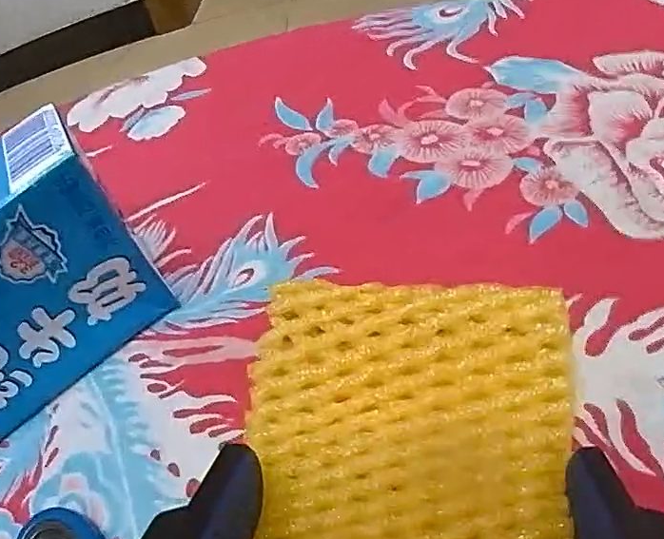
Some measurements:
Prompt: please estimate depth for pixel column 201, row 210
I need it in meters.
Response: ~0.201 meters

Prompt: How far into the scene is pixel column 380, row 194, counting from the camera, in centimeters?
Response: ~18.6 centimeters

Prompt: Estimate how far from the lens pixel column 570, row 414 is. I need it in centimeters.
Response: ~12.1 centimeters

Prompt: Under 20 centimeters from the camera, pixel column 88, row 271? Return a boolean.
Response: true

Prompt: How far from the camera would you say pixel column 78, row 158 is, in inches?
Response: ~5.1 inches

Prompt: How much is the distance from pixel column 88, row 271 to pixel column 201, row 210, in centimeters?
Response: ~5.9 centimeters

